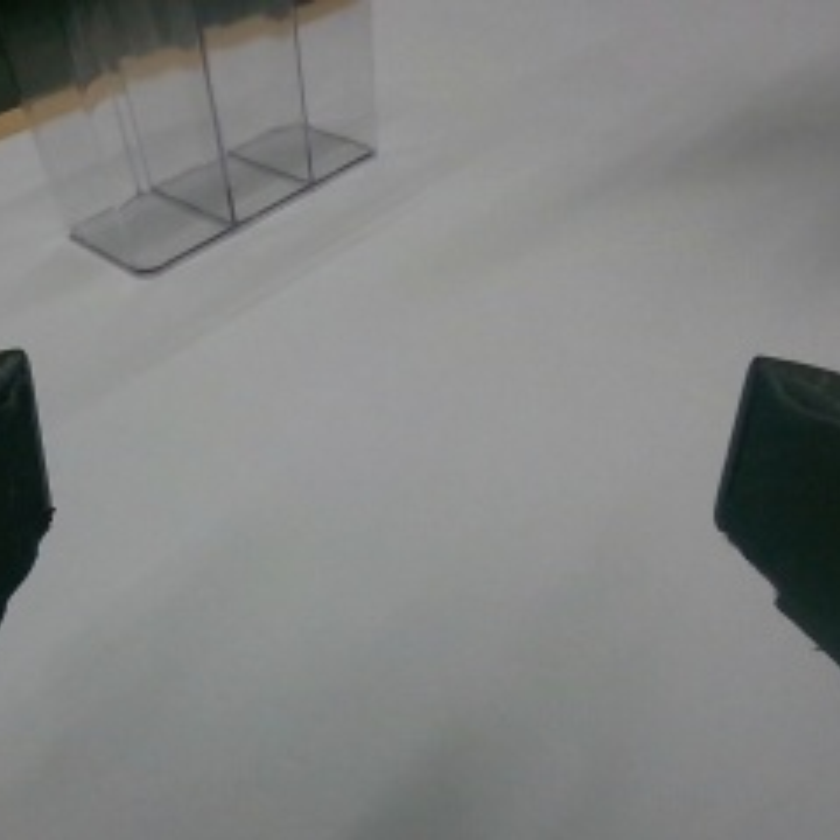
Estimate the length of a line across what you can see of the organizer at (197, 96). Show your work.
Actual size ≈ 13.6 cm
Edges: (36, 136), (372, 136)
Apparent size = 372 - 36 = 336 px
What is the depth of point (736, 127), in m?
0.328
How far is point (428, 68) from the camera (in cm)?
41.3
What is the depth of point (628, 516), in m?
0.177
